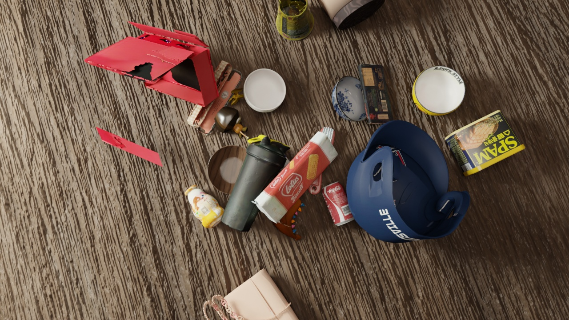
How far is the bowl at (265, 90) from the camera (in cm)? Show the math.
Opposite edges: (264, 68), (264, 112)
Actual size ≈ 11.0 cm
Size in the image = 112 − 68 = 44 px
Focal length ≈ 410 px
Depth = focal length × actual size ÷ size in the image = 410 × 11.0 ÷ 44 = 102.5 cm
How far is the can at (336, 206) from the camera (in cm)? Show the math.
Opposite edges: (330, 184), (345, 223)
Actual size ≈ 10.1 cm
Size in the image = √((345 − 330)² + (223 − 184)²) = 42 px
Depth = focal length × actual size ÷ size in the image = 410 × 10.1 ÷ 42 = 98.6 cm
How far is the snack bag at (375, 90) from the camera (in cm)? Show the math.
Opposite edges: (370, 64), (380, 123)
Actual size ≈ 14.9 cm
Size in the image = √((380 − 370)² + (123 − 64)²) = 60 px
Depth = focal length × actual size ÷ size in the image = 410 × 14.9 ÷ 60 = 101.8 cm
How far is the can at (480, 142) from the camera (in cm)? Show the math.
Opposite edges: (455, 157), (511, 129)
Actual size ≈ 14.8 cm
Size in the image = √((511 − 455)² + (157 − 129)²) = 63 px
Depth = focal length × actual size ÷ size in the image = 410 × 14.8 ÷ 63 = 96.3 cm
